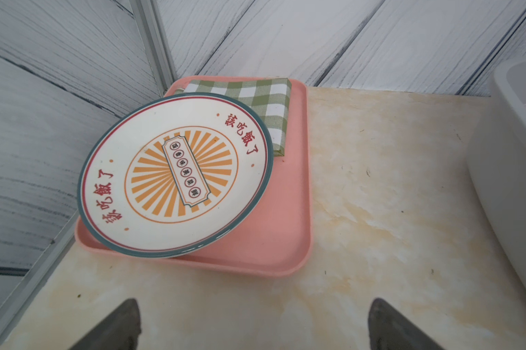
how far should the hand go to the side and up or down to be in front of the green checked cloth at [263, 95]
Right by 2.6 cm, up by 3.1 cm
If I'm looking through this camera, how far away is the pink tray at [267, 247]?
20.4 cm
With respect to the gripper, is the plate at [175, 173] located on the left or on the right?
Left
Please report the left/right offset of the pink tray from the gripper.
Right by 1.9 cm
How far forward until the jaws are level with the green checked cloth?
28.6 cm
Tell me how much farther the gripper must advance to line up with the plate.
16.1 cm
